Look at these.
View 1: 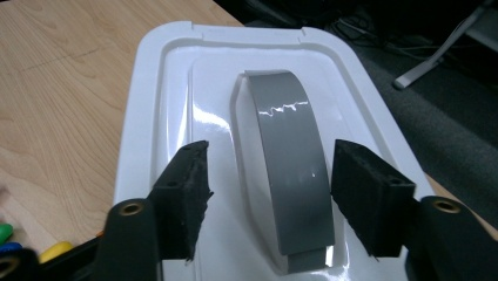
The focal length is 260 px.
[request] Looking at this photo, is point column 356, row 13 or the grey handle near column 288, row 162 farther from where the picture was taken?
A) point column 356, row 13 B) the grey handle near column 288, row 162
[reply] A) point column 356, row 13
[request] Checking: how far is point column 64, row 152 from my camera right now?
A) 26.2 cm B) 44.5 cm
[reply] A) 26.2 cm
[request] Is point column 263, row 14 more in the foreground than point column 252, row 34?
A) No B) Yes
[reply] A) No
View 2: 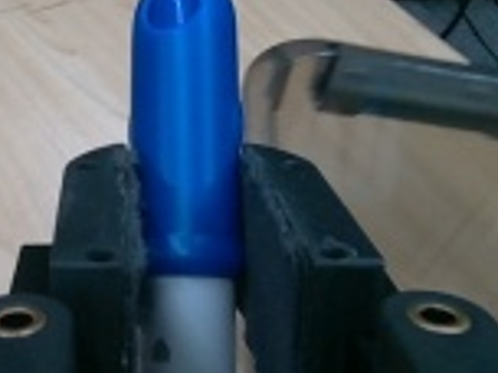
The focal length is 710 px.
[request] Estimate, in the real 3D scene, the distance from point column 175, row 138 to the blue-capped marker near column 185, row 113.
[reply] 0.5 cm.
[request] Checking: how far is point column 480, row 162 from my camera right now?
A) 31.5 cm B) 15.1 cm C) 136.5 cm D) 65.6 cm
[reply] A) 31.5 cm
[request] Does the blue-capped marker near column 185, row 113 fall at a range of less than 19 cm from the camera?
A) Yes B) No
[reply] A) Yes
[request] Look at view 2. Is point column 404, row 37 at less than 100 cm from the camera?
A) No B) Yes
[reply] B) Yes
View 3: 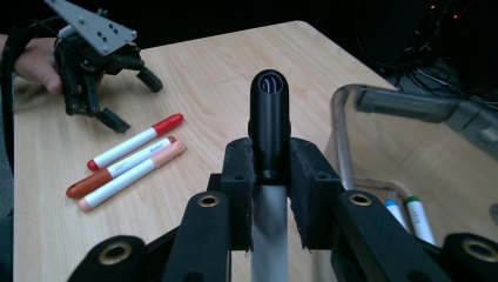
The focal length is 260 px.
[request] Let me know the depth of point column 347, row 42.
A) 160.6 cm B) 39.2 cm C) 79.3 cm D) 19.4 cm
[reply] A) 160.6 cm
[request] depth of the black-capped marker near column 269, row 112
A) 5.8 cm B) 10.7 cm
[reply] B) 10.7 cm
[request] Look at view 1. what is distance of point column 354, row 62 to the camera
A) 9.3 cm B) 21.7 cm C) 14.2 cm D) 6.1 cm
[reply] B) 21.7 cm
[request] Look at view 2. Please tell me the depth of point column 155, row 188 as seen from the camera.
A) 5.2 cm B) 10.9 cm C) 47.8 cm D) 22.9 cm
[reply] B) 10.9 cm
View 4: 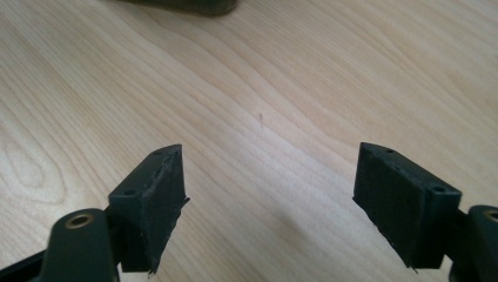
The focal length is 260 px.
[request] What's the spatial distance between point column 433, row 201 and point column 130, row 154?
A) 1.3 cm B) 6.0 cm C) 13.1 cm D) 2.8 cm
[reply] C) 13.1 cm
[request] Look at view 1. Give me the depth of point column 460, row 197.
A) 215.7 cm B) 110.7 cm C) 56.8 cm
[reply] B) 110.7 cm
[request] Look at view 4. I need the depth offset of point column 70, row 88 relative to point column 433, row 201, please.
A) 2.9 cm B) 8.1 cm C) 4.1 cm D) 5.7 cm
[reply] B) 8.1 cm
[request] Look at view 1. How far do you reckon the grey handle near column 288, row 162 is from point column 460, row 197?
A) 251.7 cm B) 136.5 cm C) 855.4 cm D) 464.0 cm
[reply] B) 136.5 cm
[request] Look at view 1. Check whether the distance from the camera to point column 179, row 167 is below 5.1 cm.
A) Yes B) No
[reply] B) No
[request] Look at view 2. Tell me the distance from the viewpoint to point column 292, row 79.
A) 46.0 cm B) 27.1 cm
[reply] B) 27.1 cm
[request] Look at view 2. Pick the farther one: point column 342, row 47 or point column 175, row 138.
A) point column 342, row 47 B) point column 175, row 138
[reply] A) point column 342, row 47
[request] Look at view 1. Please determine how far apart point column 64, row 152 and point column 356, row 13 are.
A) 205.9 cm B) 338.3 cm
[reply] A) 205.9 cm
